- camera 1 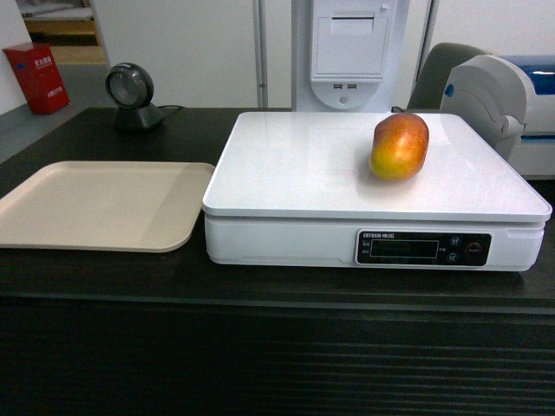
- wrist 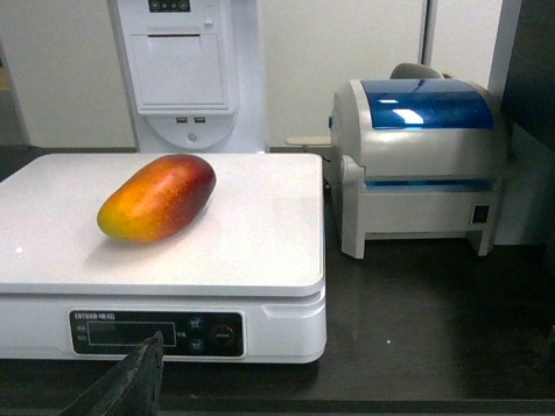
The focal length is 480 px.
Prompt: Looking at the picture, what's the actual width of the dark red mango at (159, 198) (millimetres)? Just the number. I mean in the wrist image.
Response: 59

